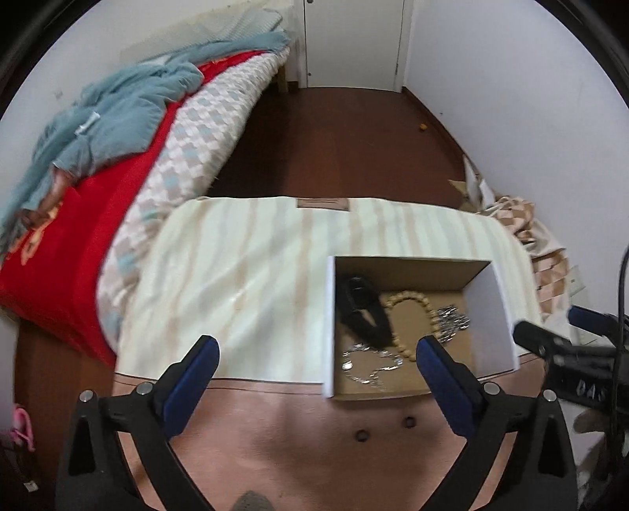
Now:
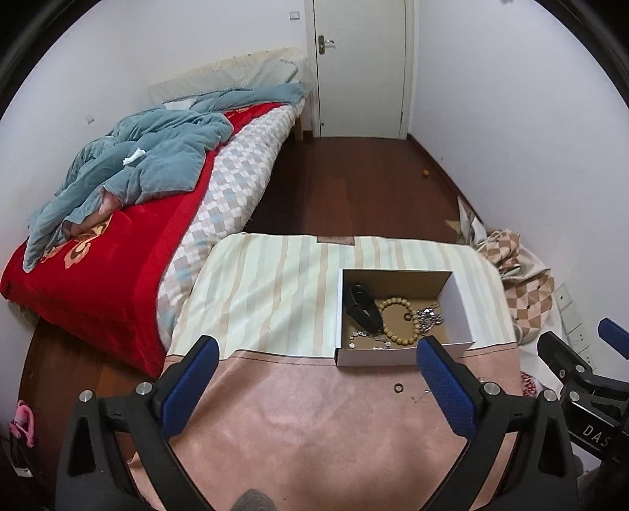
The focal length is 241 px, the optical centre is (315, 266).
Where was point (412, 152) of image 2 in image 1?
[407, 105]
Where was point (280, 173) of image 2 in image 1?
[262, 125]
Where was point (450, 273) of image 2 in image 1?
[487, 264]
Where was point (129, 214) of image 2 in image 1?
[80, 190]
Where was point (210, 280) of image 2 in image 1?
[157, 267]
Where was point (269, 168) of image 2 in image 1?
[243, 117]
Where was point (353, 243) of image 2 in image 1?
[347, 207]
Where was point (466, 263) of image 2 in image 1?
[493, 241]
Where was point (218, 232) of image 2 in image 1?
[172, 200]
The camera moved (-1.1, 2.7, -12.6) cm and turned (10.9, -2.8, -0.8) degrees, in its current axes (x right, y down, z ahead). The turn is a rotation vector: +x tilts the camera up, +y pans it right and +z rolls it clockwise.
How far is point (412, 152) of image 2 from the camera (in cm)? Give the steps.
Match in image 1: (407, 105)
Lens distortion: too large to triangulate
Depth by eye ≈ 183.9 cm
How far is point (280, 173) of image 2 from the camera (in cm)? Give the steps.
Match in image 1: (262, 125)
Lens distortion: too large to triangulate
Depth by eye ≈ 159.9 cm
